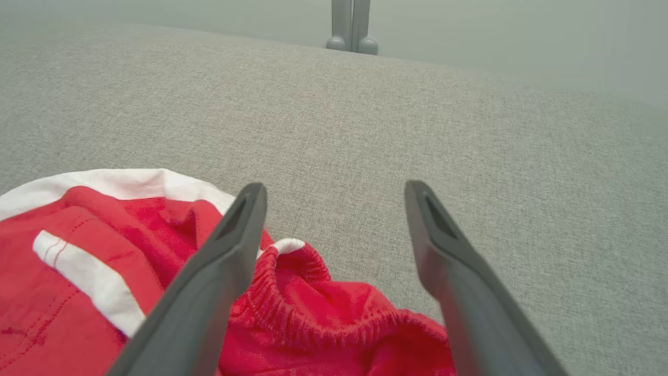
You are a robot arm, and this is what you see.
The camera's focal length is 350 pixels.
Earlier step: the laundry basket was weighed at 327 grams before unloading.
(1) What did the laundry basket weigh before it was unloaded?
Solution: 327 grams
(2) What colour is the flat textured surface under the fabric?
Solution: Grey
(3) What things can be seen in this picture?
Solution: Crumpled red and white garment, grey surface, two gripper fingers, grey metal-looking fixture at the back
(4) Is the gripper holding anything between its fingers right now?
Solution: No, its fingers are open with nothing gripped between them.
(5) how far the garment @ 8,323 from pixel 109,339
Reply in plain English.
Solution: Estimated: 6.0 centimetres.
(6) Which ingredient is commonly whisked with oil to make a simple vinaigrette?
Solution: Vinegar
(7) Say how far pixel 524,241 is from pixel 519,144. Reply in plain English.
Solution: Just about 9.4 centimetres.
